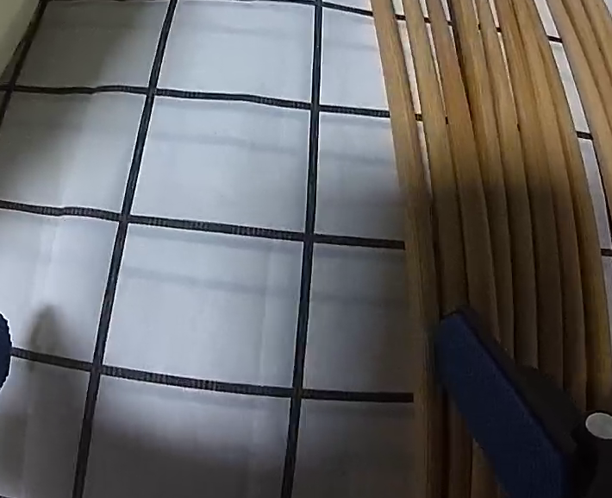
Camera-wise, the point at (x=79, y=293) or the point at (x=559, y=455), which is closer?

the point at (x=559, y=455)

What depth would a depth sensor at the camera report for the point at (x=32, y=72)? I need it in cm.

around 14.3 centimeters

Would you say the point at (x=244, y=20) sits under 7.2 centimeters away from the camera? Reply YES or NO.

NO

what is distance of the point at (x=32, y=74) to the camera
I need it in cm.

around 14.3 centimeters

